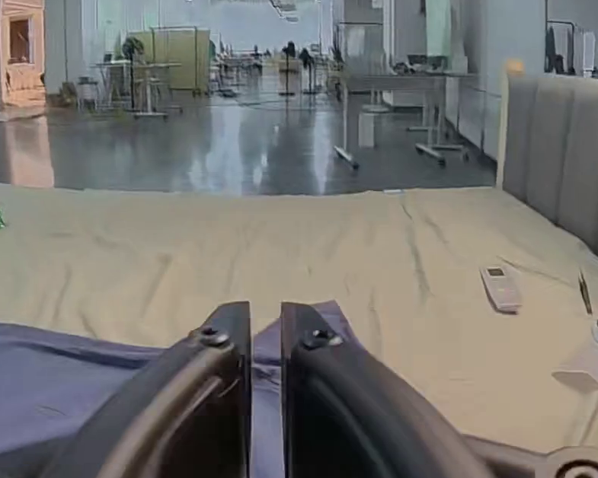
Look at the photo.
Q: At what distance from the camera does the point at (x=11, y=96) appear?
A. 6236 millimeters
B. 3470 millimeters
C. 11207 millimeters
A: A. 6236 millimeters
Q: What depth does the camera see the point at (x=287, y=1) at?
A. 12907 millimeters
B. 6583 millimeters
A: B. 6583 millimeters
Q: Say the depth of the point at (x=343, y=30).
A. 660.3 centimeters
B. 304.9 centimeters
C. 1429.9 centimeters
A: A. 660.3 centimeters
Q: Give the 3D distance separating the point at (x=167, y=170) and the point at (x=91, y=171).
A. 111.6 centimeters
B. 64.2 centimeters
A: B. 64.2 centimeters
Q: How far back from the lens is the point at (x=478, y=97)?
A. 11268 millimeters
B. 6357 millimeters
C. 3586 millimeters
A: C. 3586 millimeters
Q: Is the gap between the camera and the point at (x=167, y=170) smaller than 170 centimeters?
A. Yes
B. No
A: B. No
